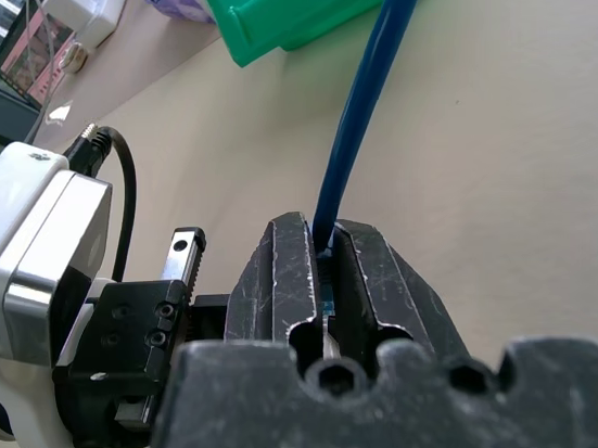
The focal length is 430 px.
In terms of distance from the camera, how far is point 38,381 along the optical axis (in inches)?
4.80

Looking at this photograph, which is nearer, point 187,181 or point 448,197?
point 448,197

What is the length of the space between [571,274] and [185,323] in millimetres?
121

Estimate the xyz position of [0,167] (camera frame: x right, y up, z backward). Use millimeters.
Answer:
(-73, 14, -102)

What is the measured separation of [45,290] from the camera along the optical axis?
0.09 meters

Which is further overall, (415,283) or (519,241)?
(519,241)

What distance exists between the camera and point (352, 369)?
0.05 metres

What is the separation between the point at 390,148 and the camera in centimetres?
18.2

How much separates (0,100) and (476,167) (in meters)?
1.05

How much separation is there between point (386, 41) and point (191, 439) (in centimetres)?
6.5

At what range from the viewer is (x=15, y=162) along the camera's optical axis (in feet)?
0.34

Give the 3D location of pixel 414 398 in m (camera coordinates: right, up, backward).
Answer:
(0.012, -0.018, -0.046)

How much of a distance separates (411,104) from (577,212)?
3.22 inches

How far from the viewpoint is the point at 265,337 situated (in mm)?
61

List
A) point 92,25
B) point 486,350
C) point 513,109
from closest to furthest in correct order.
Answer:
point 486,350, point 513,109, point 92,25

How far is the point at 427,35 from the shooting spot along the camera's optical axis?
19.3 centimetres

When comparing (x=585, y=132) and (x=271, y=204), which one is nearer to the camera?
(x=585, y=132)

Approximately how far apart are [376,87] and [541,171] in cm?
9.1

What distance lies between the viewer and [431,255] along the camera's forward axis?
152mm

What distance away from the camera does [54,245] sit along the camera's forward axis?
3.75 inches

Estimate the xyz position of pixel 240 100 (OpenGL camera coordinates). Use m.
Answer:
(-0.038, 0.080, -0.275)

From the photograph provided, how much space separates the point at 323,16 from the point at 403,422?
8.16 inches

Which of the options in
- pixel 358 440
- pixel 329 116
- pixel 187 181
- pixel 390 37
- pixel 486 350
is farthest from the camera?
pixel 187 181
